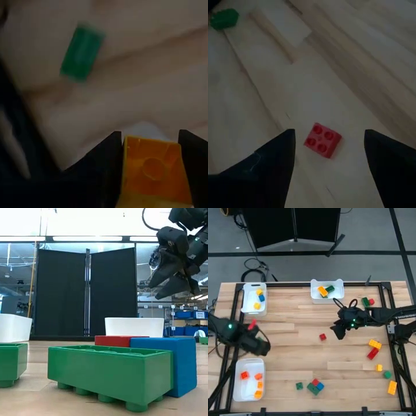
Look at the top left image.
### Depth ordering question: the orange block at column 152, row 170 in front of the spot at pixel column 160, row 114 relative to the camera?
yes

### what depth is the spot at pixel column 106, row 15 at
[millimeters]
237

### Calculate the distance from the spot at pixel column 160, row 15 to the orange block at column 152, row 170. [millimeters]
211

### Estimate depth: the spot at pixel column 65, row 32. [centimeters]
25

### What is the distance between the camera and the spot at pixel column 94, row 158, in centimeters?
7

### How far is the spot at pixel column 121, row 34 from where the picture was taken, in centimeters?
24

